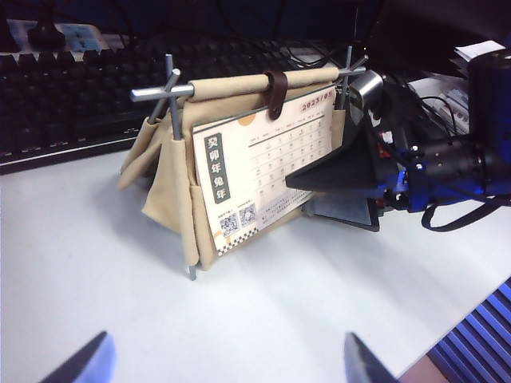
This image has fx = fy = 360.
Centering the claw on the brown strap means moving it two centimetres to the right and one centimetre up.
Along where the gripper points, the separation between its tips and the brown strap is twenty-four centimetres.
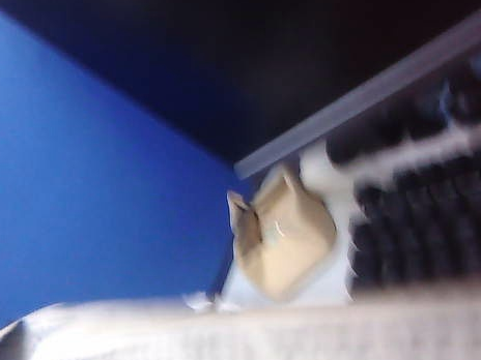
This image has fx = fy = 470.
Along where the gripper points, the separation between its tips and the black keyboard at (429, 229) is seventeen centimetres.
